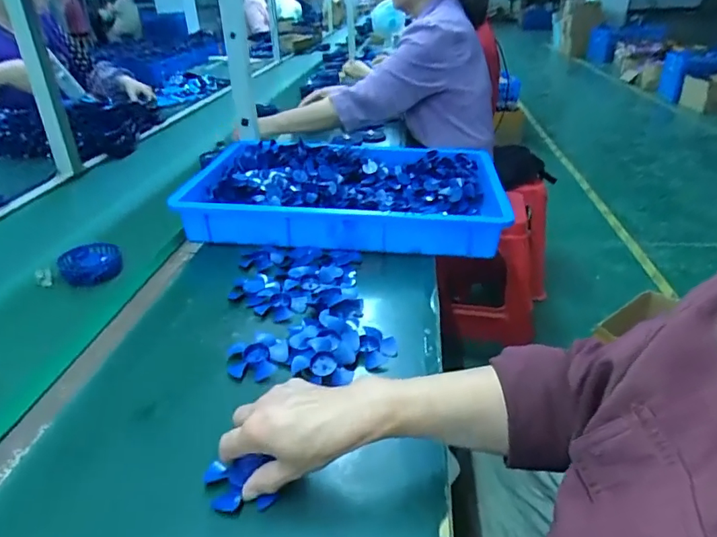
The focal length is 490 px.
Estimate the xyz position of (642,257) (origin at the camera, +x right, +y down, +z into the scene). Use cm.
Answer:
(115.6, -4.4, 197.7)

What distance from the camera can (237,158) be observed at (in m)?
0.941

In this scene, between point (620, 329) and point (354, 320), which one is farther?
point (620, 329)

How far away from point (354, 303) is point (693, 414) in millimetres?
467

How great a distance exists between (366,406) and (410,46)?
3.431ft

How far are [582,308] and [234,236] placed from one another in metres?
1.506

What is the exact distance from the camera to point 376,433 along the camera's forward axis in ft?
1.269

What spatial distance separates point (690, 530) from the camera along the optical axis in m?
0.212

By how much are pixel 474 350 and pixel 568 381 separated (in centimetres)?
117.9

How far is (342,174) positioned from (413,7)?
607 mm

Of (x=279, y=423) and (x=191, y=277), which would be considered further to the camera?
(x=191, y=277)

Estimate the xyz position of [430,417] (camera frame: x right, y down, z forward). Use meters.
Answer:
(0.058, 0.120, 0.395)

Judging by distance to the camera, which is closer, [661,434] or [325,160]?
[661,434]

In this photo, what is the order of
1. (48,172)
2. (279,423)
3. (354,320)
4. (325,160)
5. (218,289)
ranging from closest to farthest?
(279,423)
(354,320)
(218,289)
(325,160)
(48,172)

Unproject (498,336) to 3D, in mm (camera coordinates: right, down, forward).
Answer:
(444, 215, 1542)

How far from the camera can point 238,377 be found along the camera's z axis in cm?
55.5

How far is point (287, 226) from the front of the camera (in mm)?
803

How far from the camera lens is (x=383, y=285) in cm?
74.4

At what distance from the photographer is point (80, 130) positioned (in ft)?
4.205

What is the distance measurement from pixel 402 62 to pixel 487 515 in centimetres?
100.2

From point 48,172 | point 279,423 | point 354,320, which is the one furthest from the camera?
point 48,172

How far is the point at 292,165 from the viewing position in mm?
998

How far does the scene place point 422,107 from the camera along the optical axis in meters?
1.256
